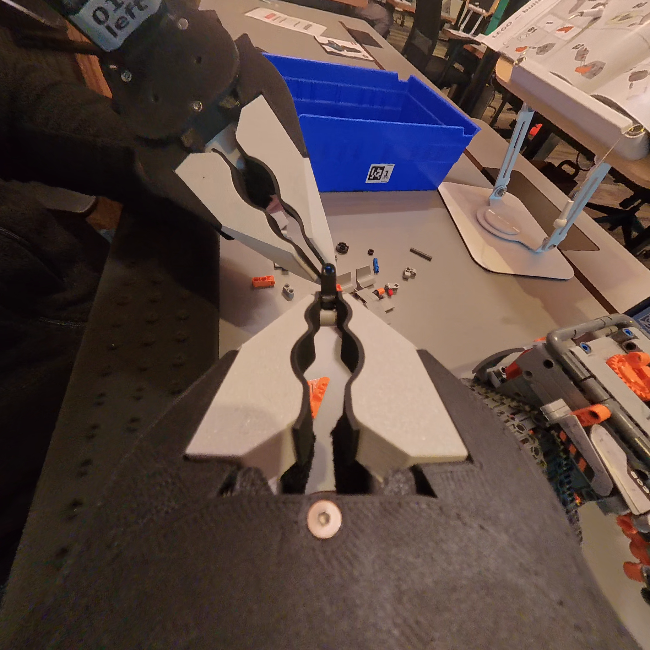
estimated 3D distance, point (567, 333) to point (437, 9)	2.790 metres
point (611, 10) distance to camera	0.325 metres
less depth (point (567, 333) vs point (381, 191))	point (567, 333)
point (417, 34) observed depth	2.156 metres
range point (611, 10) to point (248, 269)	0.519 metres
point (248, 269)-point (636, 499) closer to camera	point (636, 499)
camera range to point (437, 9)	1.882 metres
